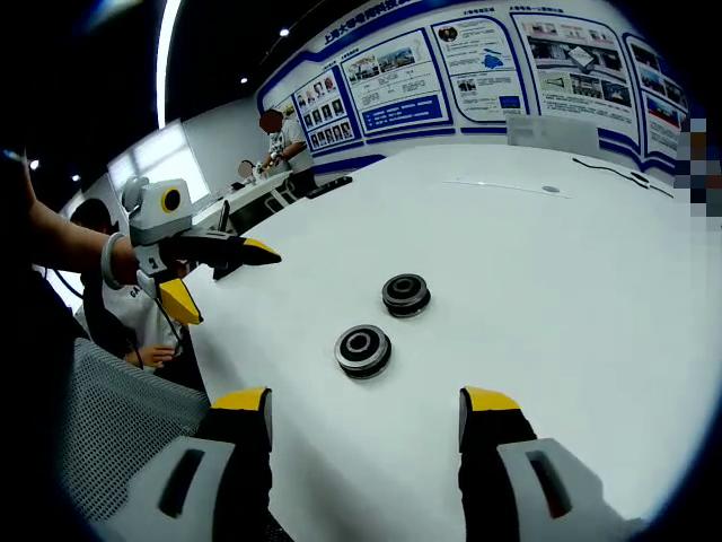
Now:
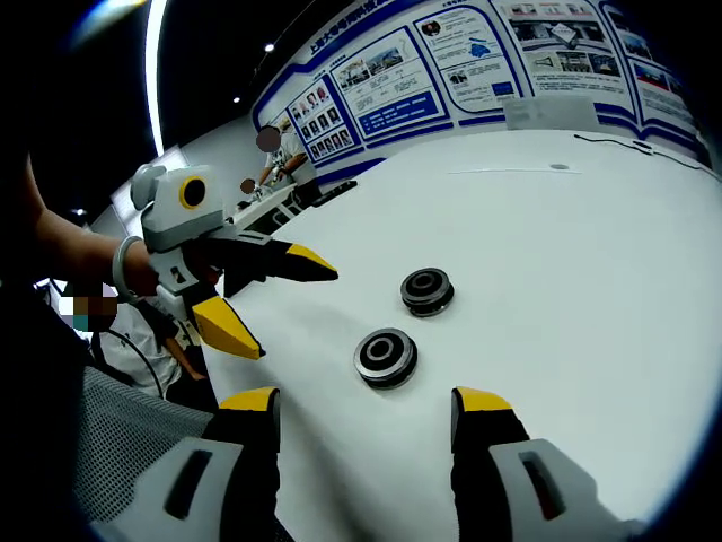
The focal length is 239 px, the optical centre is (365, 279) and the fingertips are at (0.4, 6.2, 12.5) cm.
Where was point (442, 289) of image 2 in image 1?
[420, 294]
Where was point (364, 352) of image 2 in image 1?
[344, 344]
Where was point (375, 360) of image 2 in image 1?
[353, 352]
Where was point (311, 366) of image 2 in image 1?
[294, 352]
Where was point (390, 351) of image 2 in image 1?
[368, 345]
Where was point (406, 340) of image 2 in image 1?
[382, 336]
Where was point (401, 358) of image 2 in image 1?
[377, 352]
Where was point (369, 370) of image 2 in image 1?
[347, 360]
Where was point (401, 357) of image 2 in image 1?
[376, 351]
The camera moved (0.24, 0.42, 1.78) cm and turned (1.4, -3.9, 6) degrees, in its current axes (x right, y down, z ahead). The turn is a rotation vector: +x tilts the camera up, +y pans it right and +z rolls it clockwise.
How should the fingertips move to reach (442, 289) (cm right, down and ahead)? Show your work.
In image 1: (420, 294)
Lens distortion: small
Corrected for the turn = (420, 294) rotated by (-1.4, 3.9, -6) degrees = (439, 293)
Disparity in y = 293 - 289 = 4 px, too small to triangulate
Depth ≈ 17.6 cm
Right of the camera ≈ 5.9 cm
Down from the camera ≈ 0.8 cm
Offset = (right, down, depth) - fingertips = (5.9, 0.8, 17.6) - (0.4, 6.2, 12.5) = (5.5, -5.4, 5.1) cm
Between the fingers? no
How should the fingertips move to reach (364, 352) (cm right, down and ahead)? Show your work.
In image 1: (344, 344)
Lens distortion: small
Corrected for the turn = (344, 344) rotated by (-1.4, 3.9, -6) degrees = (367, 351)
Disparity in x = 367 - 364 = 3 px, too small to triangulate
Depth ≈ 15.7 cm
Right of the camera ≈ 0.0 cm
Down from the camera ≈ 5.0 cm
Offset = (right, down, depth) - fingertips = (0.0, 5.0, 15.7) - (0.4, 6.2, 12.5) = (-0.4, -1.2, 3.2) cm
Between the fingers? no
